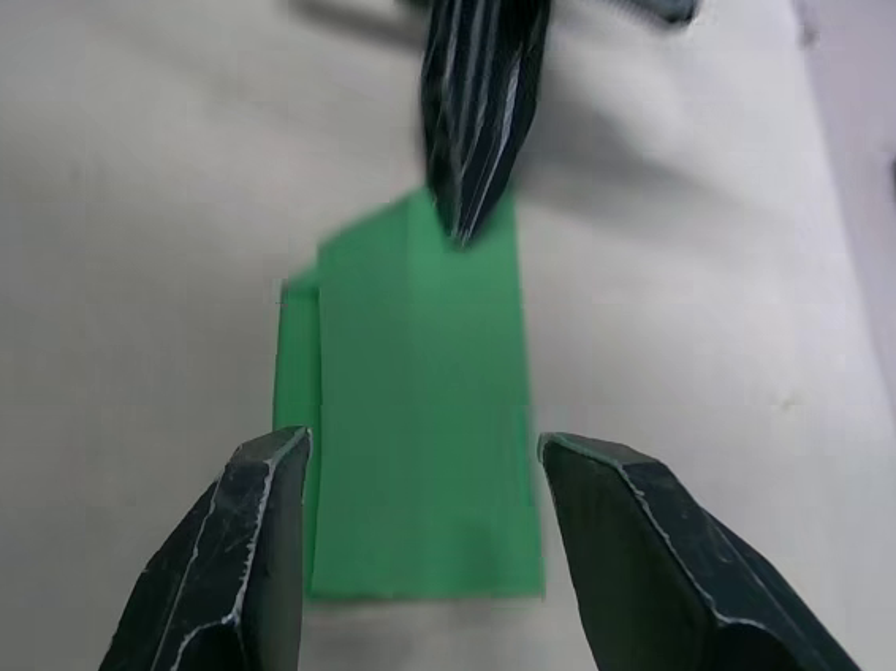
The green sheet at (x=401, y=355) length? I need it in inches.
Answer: 4
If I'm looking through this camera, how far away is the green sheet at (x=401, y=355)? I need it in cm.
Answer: 16
